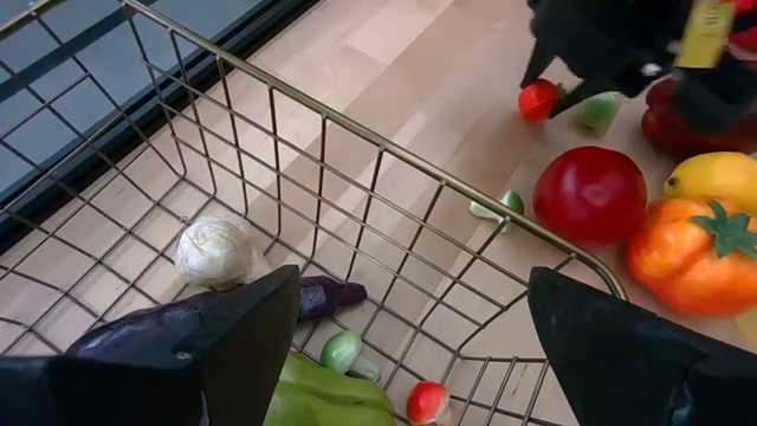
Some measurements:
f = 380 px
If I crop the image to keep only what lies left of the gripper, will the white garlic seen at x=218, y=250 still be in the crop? Yes
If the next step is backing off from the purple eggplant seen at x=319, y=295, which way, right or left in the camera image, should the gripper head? Right
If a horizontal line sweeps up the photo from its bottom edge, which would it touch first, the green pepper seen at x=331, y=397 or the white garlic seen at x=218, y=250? The green pepper
